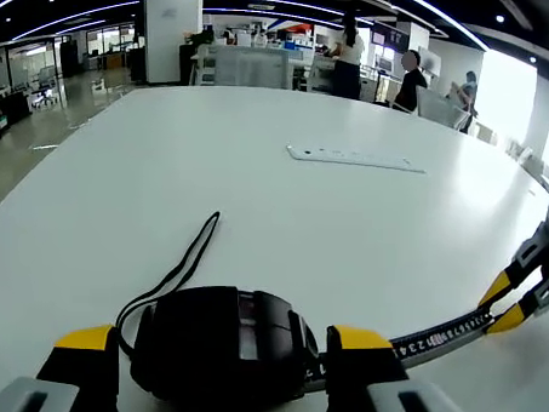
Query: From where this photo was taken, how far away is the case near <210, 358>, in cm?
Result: Roughly 7.6 centimeters
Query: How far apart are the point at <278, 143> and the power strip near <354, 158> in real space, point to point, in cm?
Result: Roughly 14.1 centimeters
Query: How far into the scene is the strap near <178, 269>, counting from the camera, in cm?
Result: Roughly 19.5 centimeters
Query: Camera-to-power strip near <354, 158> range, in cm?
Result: Roughly 44.7 centimeters
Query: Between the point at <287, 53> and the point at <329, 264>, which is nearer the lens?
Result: The point at <329, 264>
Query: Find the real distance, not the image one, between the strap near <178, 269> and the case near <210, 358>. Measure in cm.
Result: Roughly 13.1 centimeters
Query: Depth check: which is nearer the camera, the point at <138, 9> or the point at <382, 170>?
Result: The point at <382, 170>
